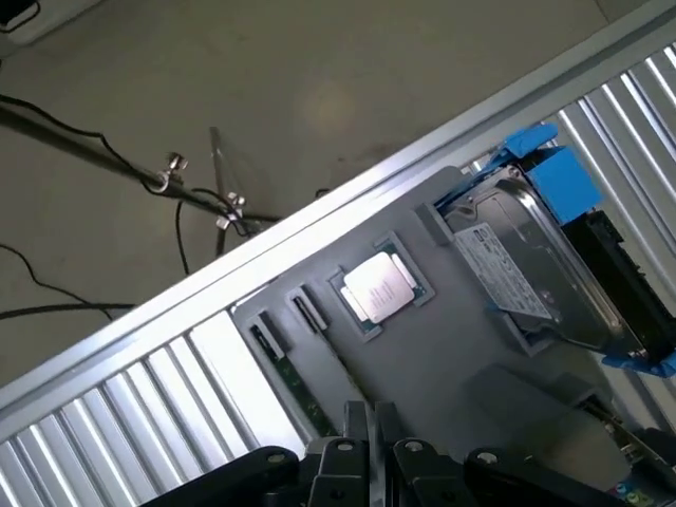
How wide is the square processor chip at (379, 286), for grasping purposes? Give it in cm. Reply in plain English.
A gripper closing on the square processor chip at (379, 286) needs an opening of about 3.7 cm.
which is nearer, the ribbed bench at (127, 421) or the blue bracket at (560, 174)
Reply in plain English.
Looking at the ribbed bench at (127, 421) and the blue bracket at (560, 174), the camera sits closer to the blue bracket.
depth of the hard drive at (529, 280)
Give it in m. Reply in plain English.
The camera sees the hard drive at (529, 280) at a depth of 0.210 m.
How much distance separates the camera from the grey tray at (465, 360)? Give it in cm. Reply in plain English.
The grey tray at (465, 360) lies at roughly 30.9 cm from the camera.
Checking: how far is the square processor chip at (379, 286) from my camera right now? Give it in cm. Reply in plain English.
Measured from the camera, the square processor chip at (379, 286) is 30.0 cm away.
